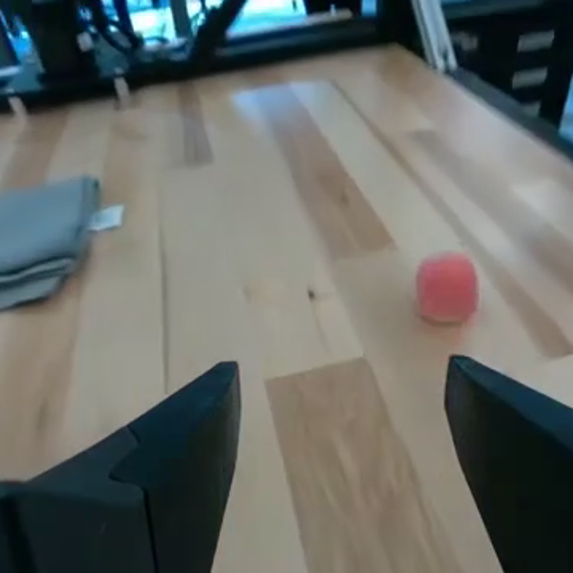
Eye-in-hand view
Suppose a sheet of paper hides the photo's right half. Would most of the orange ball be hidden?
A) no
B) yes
B
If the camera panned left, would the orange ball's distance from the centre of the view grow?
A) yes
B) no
A
